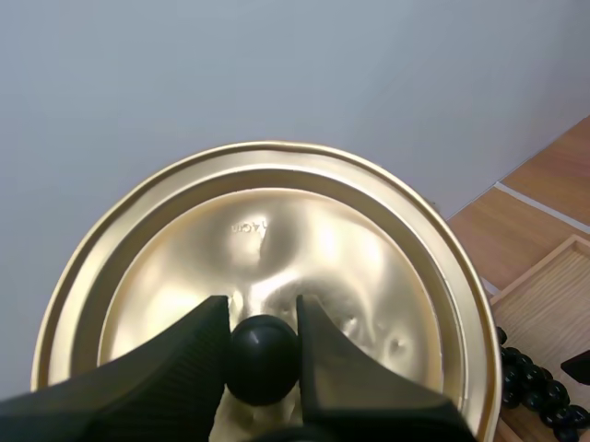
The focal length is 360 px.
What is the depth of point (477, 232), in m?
0.562
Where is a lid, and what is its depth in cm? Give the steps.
Position in the image: (265, 223)
Opposite edges: (73, 255), (486, 302)
Size in the image = sqrt((486 - 73)^2 + (302 - 255)^2) = 416 px
Actual size ≈ 15.3 cm
Distance = focal length * actual size / size in the image = 360 * 15.3 / 416 = 13.2 cm
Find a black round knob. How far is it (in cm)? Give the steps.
Position in the image: (261, 367)
Opposite edges: (261, 315), (261, 404)
Size in the image = 404 - 315 = 89 px
Actual size ≈ 2.7 cm
Distance = focal length * actual size / size in the image = 360 * 2.7 / 89 = 10.9 cm
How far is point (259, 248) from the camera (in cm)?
14.3
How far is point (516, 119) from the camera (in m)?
0.542
